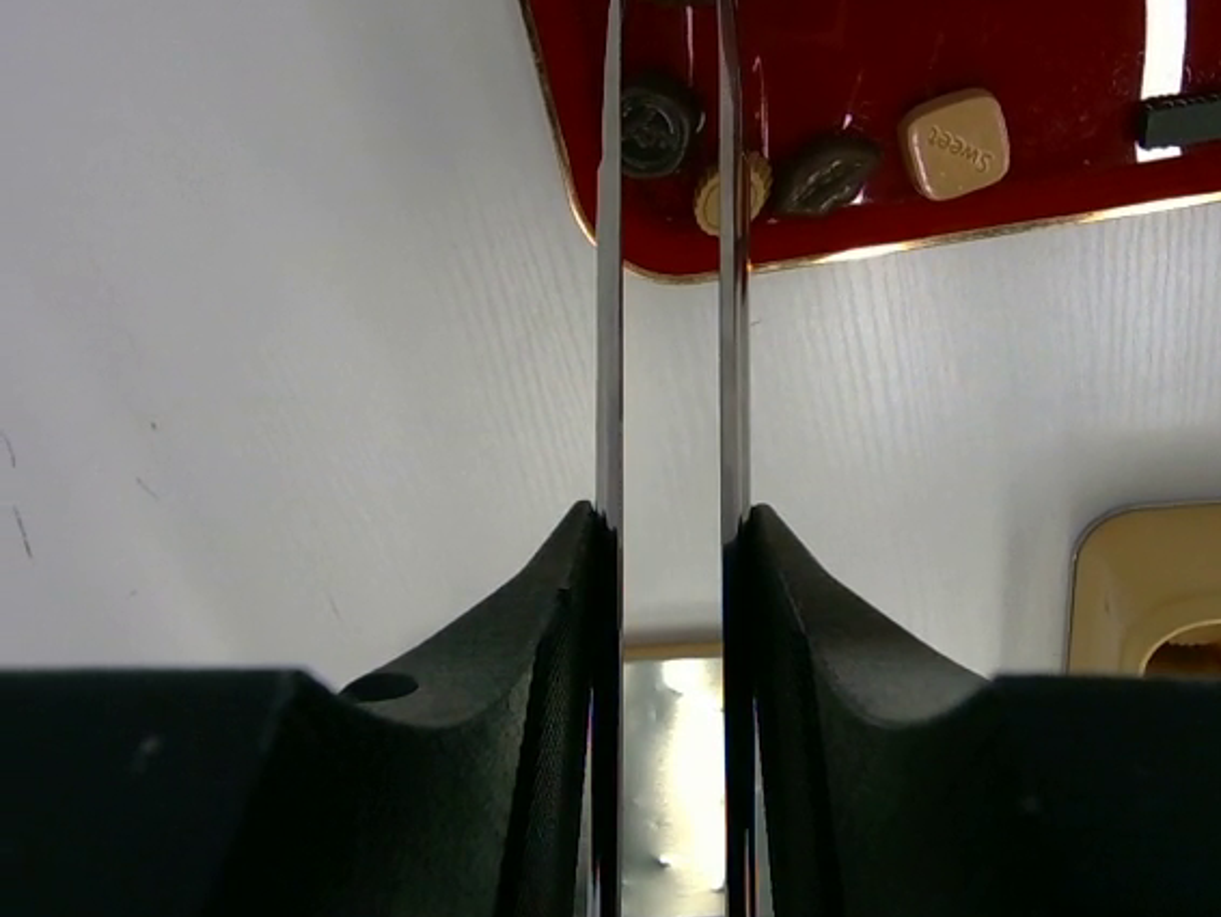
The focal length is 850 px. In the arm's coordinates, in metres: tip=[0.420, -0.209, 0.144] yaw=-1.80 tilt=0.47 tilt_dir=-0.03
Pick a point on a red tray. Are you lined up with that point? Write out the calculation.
Red tray: pixel (855, 35)
Spot straight below the gripper: (716, 314)
Offset right in the picture ≈ 0.036 m
Offset up in the picture ≈ 0.079 m
Picture right, in the arm's axes = (cos(yaw), sin(yaw)) = (cos(-1.80), sin(-1.80)) = (-0.227, -0.974)
Picture up, in the arm's axes = (-sin(yaw), cos(yaw)) = (0.974, -0.227)
Move = offset right × picture right + offset up × picture up = 0.036 × (-0.227, -0.974) + 0.079 × (0.974, -0.227) = (0.069, -0.053) m
New position = tip + move = (0.420, -0.209) + (0.069, -0.053) = (0.489, -0.262) m
Length of the move = √(0.069² + (-0.053)²) = 0.087 m
Lined up (within 0.02 m)? 0.087 ≥ 0.02, so no
